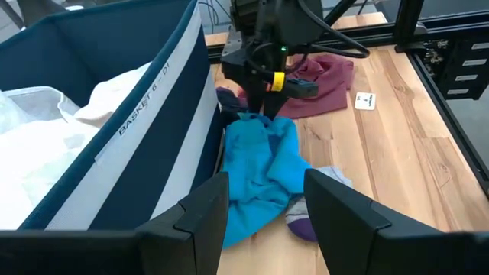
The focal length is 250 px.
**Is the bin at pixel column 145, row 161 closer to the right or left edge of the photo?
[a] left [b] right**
[a]

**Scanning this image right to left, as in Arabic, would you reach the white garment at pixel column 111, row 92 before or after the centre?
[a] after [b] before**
[a]

